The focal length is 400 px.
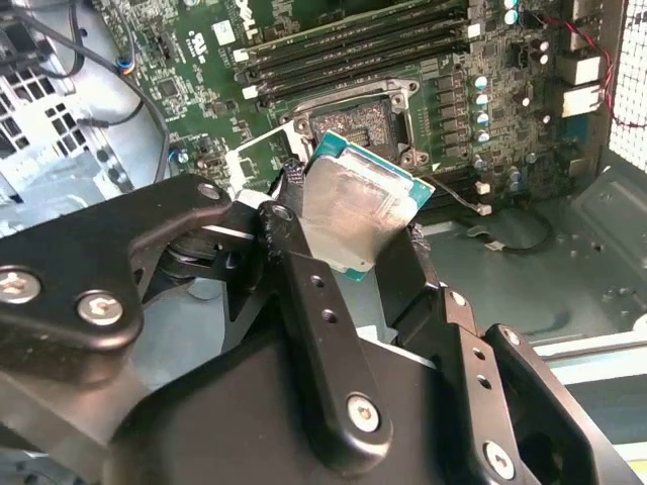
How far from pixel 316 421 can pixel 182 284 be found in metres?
0.053

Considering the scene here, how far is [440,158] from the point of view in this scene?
0.311 metres

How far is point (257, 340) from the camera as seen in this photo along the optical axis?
0.246 feet

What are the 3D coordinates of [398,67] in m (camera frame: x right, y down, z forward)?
(0.053, -0.119, 0.273)

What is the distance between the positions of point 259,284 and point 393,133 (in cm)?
22.9

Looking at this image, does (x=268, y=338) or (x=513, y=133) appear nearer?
(x=268, y=338)

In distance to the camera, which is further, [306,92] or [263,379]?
[306,92]

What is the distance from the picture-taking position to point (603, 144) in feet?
0.886

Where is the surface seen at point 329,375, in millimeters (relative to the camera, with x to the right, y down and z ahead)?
(1, 22, 65)

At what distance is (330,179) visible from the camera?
138mm

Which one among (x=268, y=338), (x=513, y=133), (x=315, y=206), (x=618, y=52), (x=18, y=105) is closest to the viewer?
(x=268, y=338)

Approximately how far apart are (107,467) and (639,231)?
27.3 centimetres

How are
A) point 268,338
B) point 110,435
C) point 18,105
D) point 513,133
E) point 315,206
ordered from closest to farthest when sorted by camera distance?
1. point 110,435
2. point 268,338
3. point 315,206
4. point 18,105
5. point 513,133

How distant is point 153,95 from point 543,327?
0.304m

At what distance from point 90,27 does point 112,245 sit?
0.280 m

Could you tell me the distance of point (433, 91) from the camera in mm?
283

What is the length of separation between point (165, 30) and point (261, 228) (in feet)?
0.745

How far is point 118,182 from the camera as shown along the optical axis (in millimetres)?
335

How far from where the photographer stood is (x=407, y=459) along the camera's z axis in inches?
2.60

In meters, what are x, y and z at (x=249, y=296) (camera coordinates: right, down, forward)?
(-0.019, 0.015, 0.105)

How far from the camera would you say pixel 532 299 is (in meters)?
0.259

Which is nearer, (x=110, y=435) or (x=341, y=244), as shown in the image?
(x=110, y=435)

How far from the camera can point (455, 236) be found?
1.096ft
